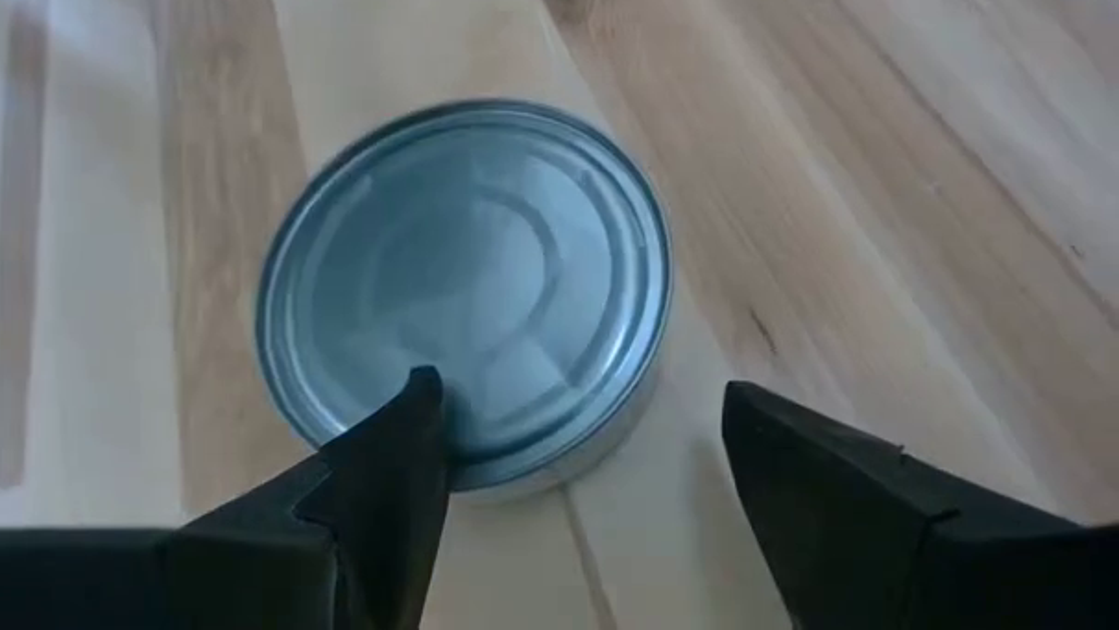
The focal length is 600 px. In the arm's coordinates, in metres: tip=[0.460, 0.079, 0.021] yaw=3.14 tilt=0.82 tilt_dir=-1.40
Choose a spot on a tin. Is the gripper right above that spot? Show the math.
Tin: at (468, 259)
Spot straight below the gripper: (596, 404)
Offset right in the picture ~ -0.024 m
Offset up in the picture ~ 0.029 m
Picture right, in the arm's axes = (cos(yaw), sin(yaw)) = (cos(3.14), sin(3.14)) = (-1.000, 0.002)
Picture up, in the arm's axes = (-sin(yaw), cos(yaw)) = (-0.002, -1.000)
Move = offset right * picture right + offset up * picture up = -0.024 * (-1.000, 0.002) + 0.029 * (-0.002, -1.000) = (0.024, -0.029) m
Target = tip + move = (0.460, 0.079) + (0.024, -0.029) = (0.484, 0.050) m
Distance to move = sqrt(0.024**2 + (-0.029)**2) = 0.038 m
Lined up (within 0.02 m)? 0.038 >= 0.02, so no
